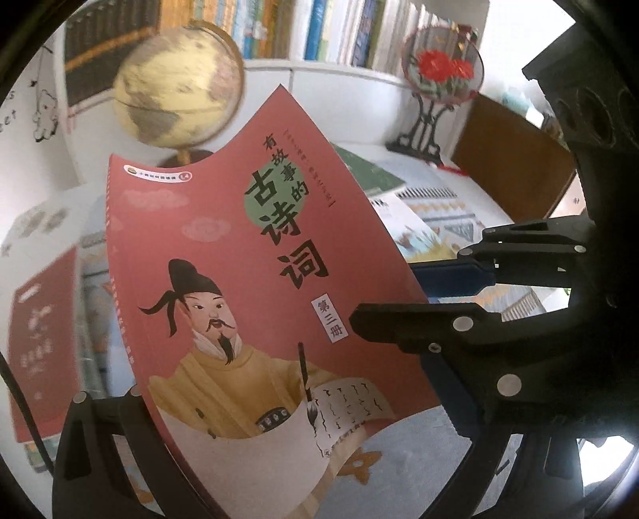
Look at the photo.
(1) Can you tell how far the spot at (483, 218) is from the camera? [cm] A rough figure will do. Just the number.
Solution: 42
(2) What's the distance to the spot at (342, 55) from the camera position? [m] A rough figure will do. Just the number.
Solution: 0.39
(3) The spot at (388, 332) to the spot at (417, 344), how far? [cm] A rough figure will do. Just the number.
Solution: 2
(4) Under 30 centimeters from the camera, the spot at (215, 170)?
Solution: yes
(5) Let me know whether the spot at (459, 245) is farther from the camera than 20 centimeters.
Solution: yes
